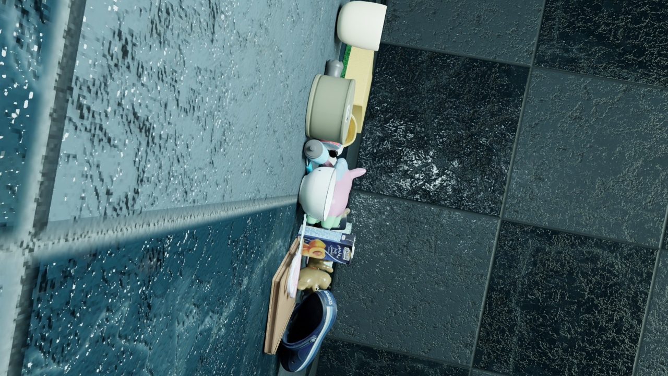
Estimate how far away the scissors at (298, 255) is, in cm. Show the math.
Edges: (304, 214), (291, 298)
Physical size across the view ≈ 16.7 cm
Apparent size = sqrt((304 - 291)^2 + (298 - 214)^2) = 85 px
Focal length ≈ 480 px
Depth = focal length * physical size / apparent size = 480 * 16.7 / 85 = 94.3 cm
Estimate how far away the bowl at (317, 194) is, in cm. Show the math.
Edges: (328, 167), (319, 221)
Physical size across the view ≈ 11.5 cm
Apparent size = sqrt((328 - 319)^2 + (221 - 167)^2) = 55 px
Depth = focal length * physical size / apparent size = 480 * 11.5 / 55 = 100.4 cm
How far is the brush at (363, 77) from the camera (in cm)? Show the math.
Edges: (365, 49), (358, 133)
Physical size across the view ≈ 24.6 cm
Apparent size = sqrt((365 - 358)^2 + (133 - 49)^2) = 84 px
Depth = focal length * physical size / apparent size = 480 * 24.6 / 84 = 140.6 cm
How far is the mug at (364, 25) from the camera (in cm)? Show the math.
Edges: (364, 1), (355, 47)
Physical size across the view ≈ 10.3 cm
Apparent size = sqrt((364 - 355)^2 + (47 - 1)^2) = 47 px
Depth = focal length * physical size / apparent size = 480 * 10.3 / 47 = 105.2 cm
